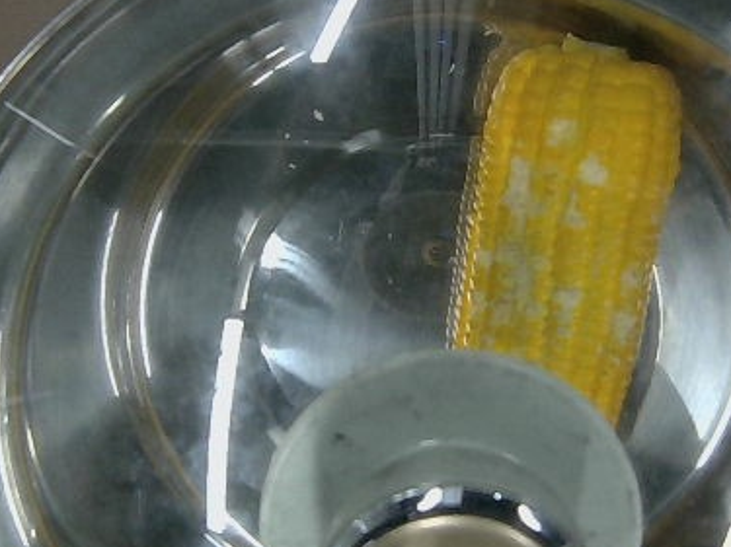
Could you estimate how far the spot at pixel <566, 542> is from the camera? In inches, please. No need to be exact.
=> 5 inches.
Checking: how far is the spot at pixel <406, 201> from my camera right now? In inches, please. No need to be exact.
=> Maybe 11 inches.
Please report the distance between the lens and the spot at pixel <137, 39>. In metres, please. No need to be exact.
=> It's 0.19 metres away.
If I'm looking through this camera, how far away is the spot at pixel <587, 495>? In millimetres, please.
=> I'd estimate 150 millimetres.
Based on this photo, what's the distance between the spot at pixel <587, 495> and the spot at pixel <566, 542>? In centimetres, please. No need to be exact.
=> 2 centimetres
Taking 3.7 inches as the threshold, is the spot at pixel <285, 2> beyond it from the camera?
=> Yes.
